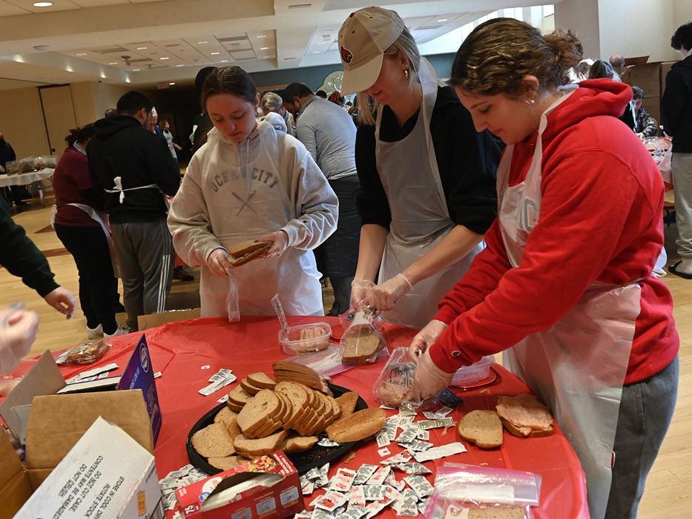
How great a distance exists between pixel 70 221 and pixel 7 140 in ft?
57.6

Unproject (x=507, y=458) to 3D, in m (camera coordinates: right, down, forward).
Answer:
(0.31, 0.38, 1.11)

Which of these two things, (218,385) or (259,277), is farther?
(259,277)

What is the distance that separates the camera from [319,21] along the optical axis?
35.9ft

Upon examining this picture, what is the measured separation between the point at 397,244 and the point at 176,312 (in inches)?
38.2

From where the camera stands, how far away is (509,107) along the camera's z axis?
1189mm

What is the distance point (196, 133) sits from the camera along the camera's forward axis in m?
5.29

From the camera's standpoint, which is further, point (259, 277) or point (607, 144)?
point (259, 277)

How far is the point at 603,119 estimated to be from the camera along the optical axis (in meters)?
1.07

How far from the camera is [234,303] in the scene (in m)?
2.12

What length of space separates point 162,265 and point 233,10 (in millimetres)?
6950

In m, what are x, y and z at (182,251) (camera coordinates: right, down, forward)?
(-0.60, -0.03, 2.23)

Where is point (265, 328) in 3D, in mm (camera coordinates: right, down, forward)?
(-268, 229, 1986)

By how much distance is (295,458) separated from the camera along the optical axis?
46.0 inches

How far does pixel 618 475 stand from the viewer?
1236 mm

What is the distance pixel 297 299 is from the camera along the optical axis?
7.63ft

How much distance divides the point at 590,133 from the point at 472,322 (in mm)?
423

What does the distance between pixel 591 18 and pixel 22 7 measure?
8.70 meters

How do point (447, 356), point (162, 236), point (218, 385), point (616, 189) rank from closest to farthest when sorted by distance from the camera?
point (616, 189) < point (447, 356) < point (218, 385) < point (162, 236)

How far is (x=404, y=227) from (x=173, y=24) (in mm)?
9081

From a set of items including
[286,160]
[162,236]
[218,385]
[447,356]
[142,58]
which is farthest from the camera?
[142,58]

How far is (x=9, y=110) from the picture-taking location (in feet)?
62.3

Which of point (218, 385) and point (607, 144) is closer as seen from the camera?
point (607, 144)
